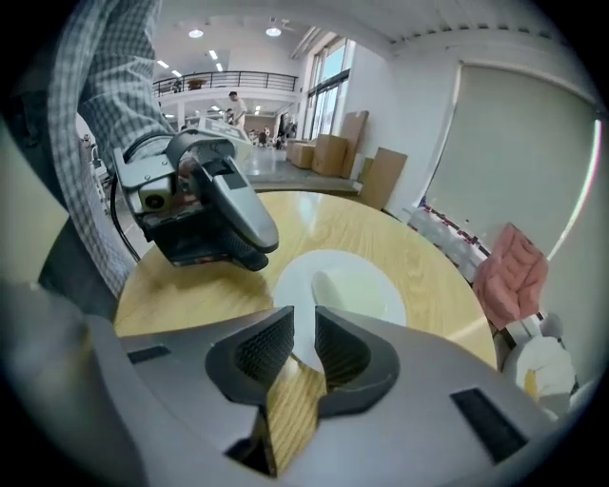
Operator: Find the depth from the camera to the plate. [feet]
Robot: 0.5 feet
